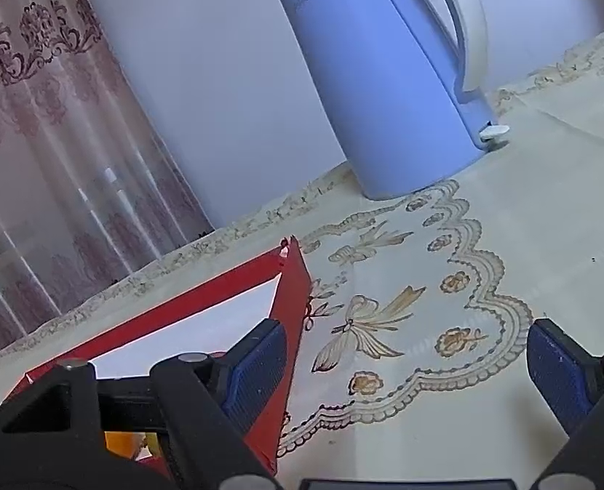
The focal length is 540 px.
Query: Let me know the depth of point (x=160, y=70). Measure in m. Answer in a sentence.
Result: It's 1.352 m away.
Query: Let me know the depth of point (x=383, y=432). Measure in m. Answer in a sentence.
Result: It's 0.214 m away.
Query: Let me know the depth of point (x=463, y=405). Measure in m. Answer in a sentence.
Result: It's 0.203 m away.
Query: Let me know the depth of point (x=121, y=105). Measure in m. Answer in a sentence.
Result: It's 1.442 m away.
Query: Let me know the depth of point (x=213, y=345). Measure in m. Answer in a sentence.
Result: It's 0.395 m away.
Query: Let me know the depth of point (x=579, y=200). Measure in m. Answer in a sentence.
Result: It's 0.288 m away.
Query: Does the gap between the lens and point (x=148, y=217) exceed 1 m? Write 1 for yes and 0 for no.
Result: 1
